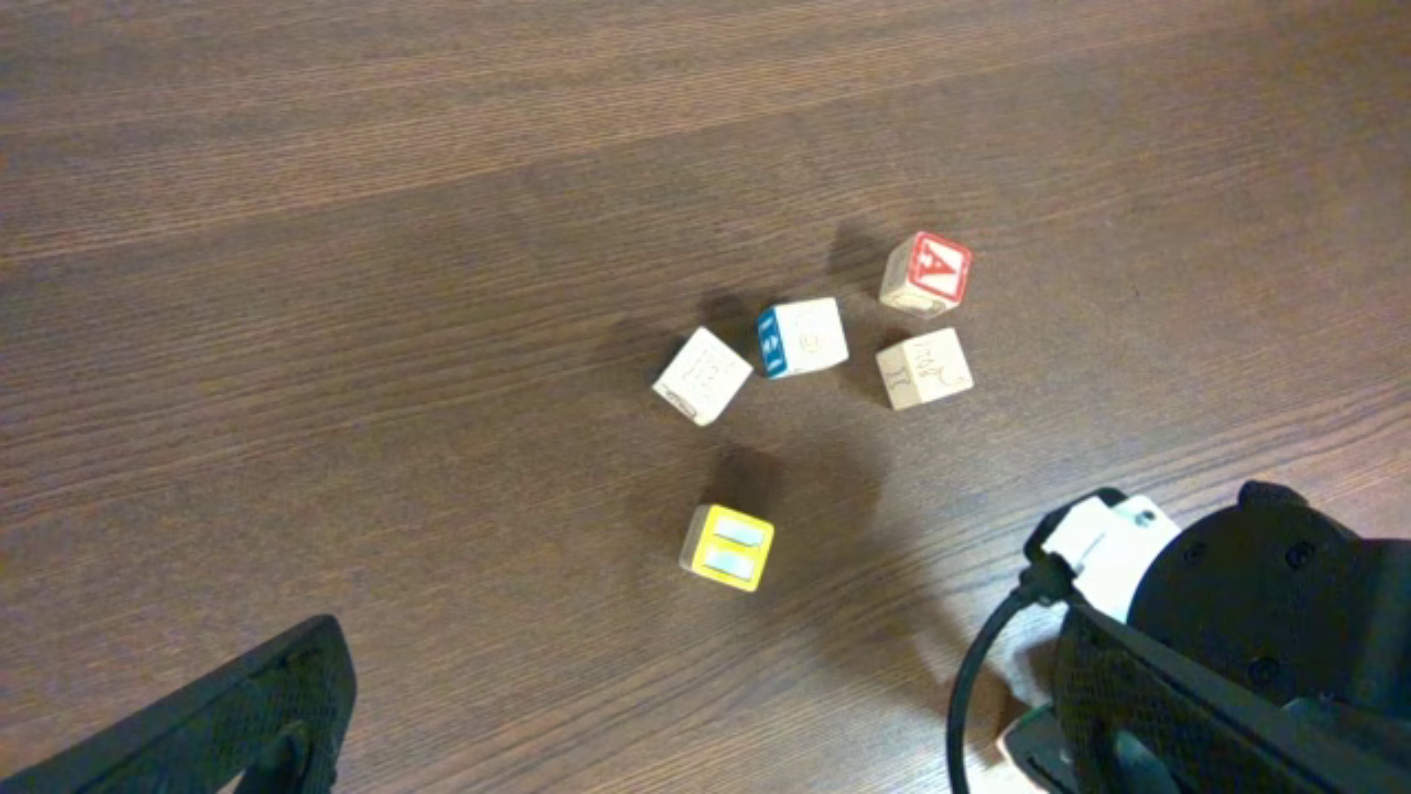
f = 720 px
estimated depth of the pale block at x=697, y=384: 31.5 cm.
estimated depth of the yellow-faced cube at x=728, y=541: 30.7 cm.
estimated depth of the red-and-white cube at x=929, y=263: 35.1 cm.
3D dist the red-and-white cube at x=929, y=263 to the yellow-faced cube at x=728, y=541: 16.8 cm.
